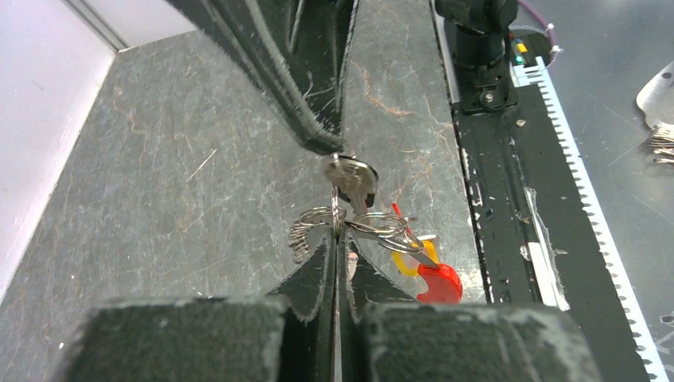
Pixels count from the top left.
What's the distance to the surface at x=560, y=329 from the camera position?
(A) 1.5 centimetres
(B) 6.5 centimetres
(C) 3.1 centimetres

C

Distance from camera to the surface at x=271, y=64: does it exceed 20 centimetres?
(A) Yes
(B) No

B

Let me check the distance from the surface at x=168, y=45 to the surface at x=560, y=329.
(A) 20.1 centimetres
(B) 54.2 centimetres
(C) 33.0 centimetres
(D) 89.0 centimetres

D

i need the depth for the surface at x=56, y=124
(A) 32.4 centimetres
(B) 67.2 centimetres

B

